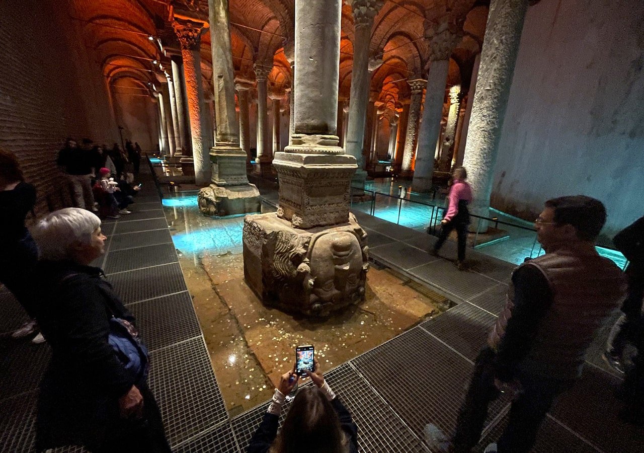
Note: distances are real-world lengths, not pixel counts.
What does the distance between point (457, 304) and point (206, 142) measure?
8.84 m

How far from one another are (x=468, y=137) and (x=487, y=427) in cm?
506

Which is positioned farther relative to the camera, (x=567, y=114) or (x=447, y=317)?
(x=567, y=114)

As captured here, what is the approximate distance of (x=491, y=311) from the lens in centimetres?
297

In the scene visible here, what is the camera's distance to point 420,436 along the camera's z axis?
1.67m

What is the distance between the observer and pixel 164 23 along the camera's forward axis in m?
10.2

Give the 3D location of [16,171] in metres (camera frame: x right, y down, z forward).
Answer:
(-2.46, -0.44, 2.14)

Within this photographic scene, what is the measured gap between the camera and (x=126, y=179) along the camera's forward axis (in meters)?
7.38

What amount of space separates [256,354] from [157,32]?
521 inches

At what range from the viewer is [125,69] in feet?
72.6

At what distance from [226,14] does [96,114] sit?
30.8 feet

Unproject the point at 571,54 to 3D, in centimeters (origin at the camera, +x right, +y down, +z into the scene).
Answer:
(597, -411, 635)

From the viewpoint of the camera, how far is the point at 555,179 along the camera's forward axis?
6.85 m

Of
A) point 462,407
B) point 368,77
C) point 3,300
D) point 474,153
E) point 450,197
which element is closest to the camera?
point 462,407

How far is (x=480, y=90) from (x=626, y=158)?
367 cm

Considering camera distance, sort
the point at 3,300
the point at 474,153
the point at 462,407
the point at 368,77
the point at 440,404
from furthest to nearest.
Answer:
the point at 368,77 > the point at 474,153 > the point at 3,300 > the point at 440,404 > the point at 462,407

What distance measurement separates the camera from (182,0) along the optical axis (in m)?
7.80

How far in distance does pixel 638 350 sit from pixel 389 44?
16505 millimetres

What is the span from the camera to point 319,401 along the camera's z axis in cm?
83

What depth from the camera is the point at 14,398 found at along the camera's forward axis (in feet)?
5.56

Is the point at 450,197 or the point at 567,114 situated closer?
the point at 450,197

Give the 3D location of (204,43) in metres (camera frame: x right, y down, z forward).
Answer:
(-6.66, -10.35, 14.99)

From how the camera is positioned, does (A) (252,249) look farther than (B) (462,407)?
Yes
